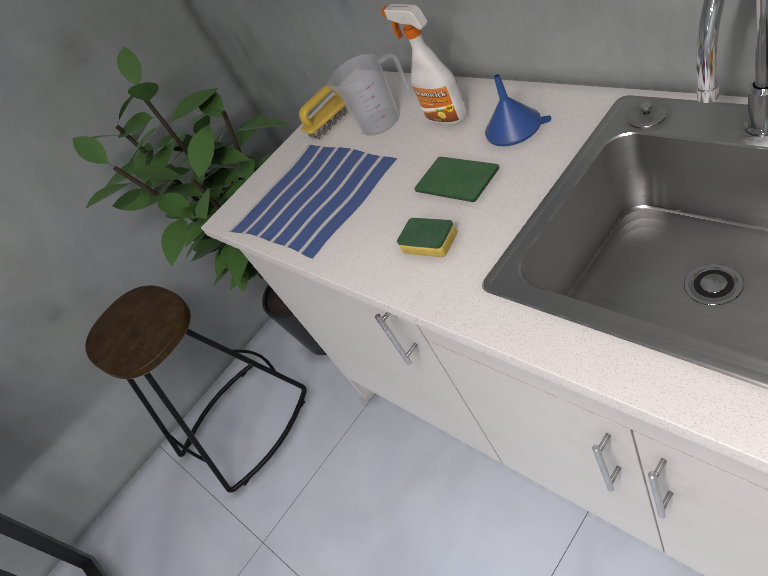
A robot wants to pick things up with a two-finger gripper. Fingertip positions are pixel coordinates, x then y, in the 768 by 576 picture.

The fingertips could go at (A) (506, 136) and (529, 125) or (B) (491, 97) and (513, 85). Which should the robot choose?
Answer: B

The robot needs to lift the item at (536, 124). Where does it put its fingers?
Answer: [[490, 98], [514, 86]]

